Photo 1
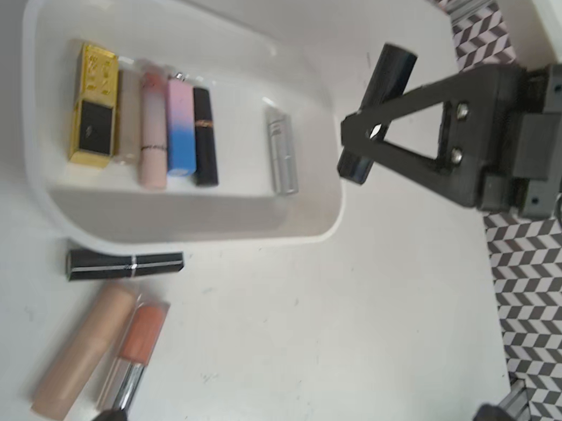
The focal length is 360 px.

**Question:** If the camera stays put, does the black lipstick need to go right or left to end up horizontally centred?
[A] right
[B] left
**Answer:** [B] left

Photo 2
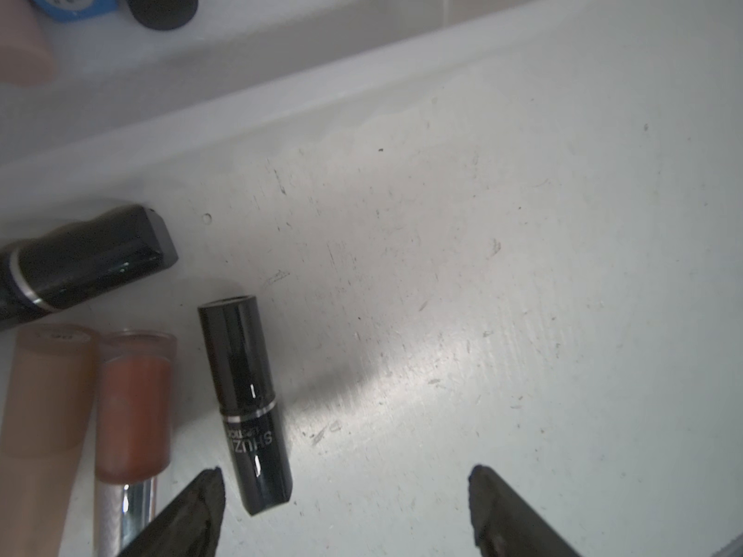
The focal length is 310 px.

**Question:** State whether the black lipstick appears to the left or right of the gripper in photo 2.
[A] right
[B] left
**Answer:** [B] left

